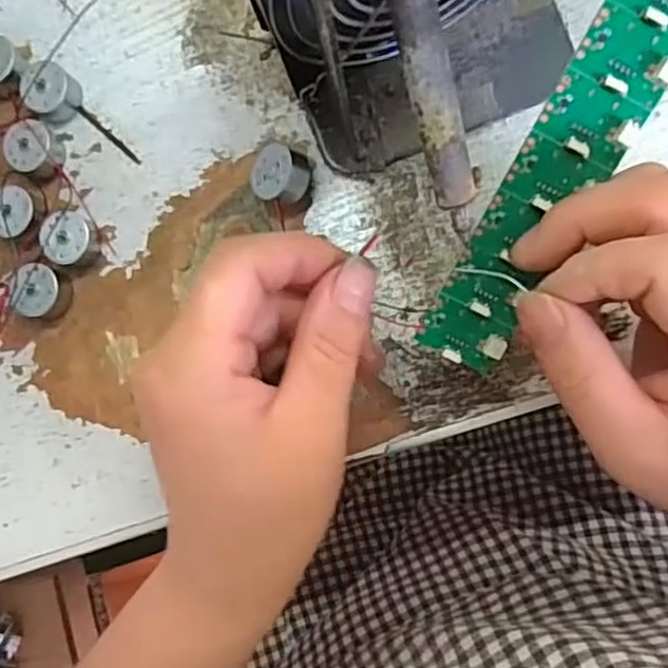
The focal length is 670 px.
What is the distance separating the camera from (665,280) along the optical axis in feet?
0.611

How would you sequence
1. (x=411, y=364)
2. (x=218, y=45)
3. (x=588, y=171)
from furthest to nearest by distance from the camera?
(x=218, y=45) → (x=411, y=364) → (x=588, y=171)

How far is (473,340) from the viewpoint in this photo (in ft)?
0.798

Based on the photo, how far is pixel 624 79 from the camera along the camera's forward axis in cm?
21.2

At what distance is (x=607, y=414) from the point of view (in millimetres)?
208

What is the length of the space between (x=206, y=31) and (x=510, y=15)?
0.438 ft

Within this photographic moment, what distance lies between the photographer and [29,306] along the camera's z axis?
11.70 inches

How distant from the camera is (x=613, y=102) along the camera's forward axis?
216 mm

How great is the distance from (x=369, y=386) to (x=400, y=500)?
0.811 ft

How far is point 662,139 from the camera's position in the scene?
0.282m

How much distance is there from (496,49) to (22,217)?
0.219 metres

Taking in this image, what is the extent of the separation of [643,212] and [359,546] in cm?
34.1

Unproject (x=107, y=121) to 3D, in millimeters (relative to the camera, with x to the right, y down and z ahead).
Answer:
(-105, -97, 317)

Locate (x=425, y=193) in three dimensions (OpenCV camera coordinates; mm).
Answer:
(39, -59, 292)

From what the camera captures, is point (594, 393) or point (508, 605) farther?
point (508, 605)

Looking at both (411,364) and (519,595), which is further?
(519,595)

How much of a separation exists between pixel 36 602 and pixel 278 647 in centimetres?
18.3

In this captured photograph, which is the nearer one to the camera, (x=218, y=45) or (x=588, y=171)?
(x=588, y=171)

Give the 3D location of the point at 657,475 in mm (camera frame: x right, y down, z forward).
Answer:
(101, 45, 209)

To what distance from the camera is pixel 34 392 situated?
1.000 feet

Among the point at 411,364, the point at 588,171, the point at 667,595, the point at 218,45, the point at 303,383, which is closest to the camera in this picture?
the point at 303,383

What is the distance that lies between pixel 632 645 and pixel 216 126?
274 millimetres

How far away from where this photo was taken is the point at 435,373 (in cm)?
28.1
